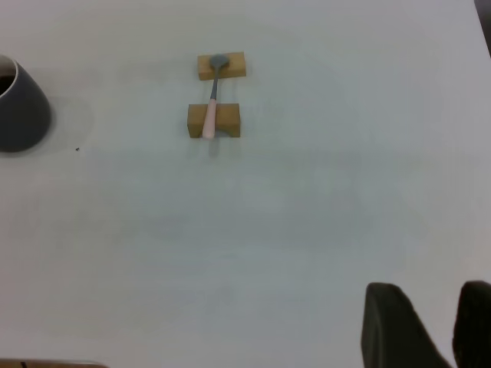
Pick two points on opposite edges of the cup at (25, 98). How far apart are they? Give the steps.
Actual size ≈ 8.8 cm
Opposite edges: (25, 71), (25, 149)
Apparent size = 149 - 71 = 78 px
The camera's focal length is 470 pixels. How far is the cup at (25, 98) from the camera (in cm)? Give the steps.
Distance = focal length · actual size / apparent size = 470 · 8.8 / 78 = 53.0 cm
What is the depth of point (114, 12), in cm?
64.3
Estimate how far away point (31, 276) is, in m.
0.471
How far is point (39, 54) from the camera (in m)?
0.609
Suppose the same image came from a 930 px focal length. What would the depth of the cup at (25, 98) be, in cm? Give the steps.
Distance = focal length · actual size / apparent size = 930 · 8.8 / 78 = 104.9 cm
